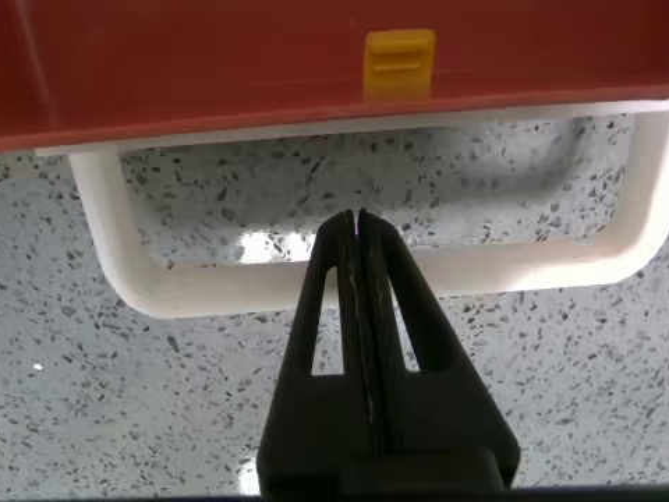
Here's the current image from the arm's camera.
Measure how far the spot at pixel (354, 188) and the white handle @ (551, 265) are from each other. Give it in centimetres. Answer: 6.3 cm
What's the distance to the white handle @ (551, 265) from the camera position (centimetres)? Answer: 12.0 cm
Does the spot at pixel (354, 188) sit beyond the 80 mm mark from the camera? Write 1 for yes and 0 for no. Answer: 1
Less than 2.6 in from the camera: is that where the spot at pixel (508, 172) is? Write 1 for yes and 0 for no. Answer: 0
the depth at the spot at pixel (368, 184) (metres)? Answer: 0.149 m
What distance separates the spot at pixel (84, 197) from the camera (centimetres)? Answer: 12.5 cm
